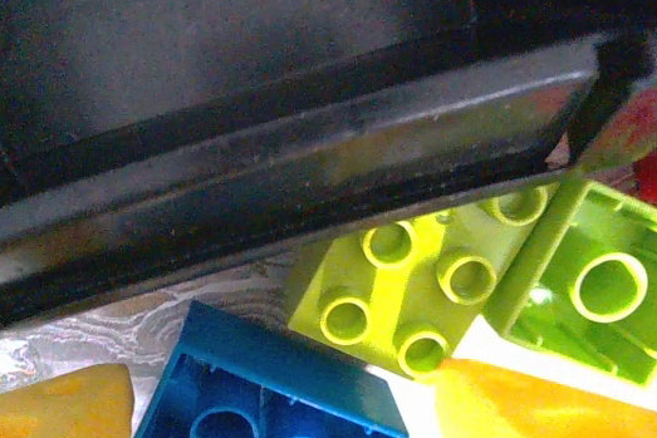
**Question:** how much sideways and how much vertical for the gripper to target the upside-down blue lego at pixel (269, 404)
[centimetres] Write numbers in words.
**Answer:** Left: zero centimetres; down: one centimetre.

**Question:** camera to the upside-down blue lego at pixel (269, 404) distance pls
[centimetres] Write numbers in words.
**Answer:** Ten centimetres.

